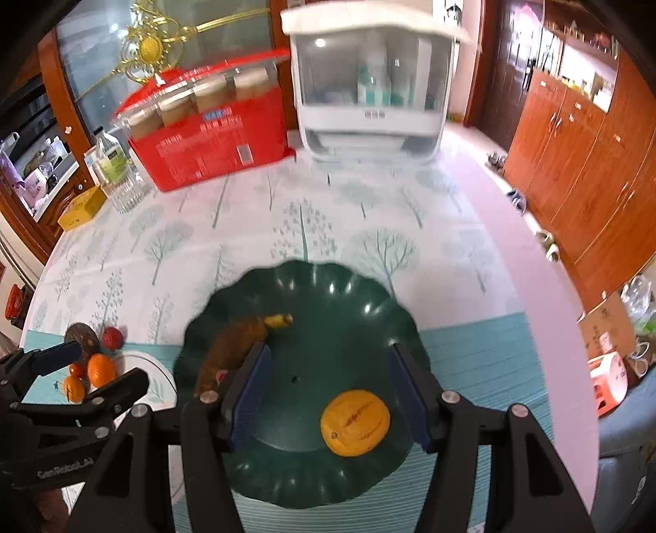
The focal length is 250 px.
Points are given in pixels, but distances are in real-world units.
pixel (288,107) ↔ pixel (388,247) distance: 40.1 centimeters
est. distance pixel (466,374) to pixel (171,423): 25.1 centimeters
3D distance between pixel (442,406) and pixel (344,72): 42.6 centimeters
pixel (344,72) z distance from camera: 28.8 centimeters
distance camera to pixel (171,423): 6.4 centimeters
